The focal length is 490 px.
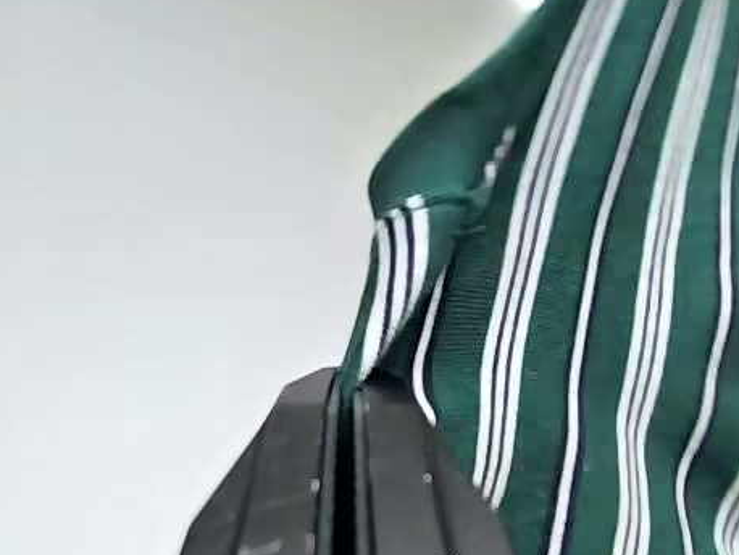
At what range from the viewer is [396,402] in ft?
0.25

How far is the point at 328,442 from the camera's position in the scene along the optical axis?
0.07 metres

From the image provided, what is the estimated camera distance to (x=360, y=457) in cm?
6.4

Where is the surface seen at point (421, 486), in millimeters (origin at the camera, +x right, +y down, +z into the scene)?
(7, 27, 60)

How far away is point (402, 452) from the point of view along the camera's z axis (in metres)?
0.07

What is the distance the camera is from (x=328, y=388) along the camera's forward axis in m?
0.08

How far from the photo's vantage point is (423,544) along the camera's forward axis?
0.180 ft

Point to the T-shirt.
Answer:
(623, 305)

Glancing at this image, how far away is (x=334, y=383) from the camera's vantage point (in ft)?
0.26

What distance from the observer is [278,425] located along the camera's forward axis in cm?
6.9
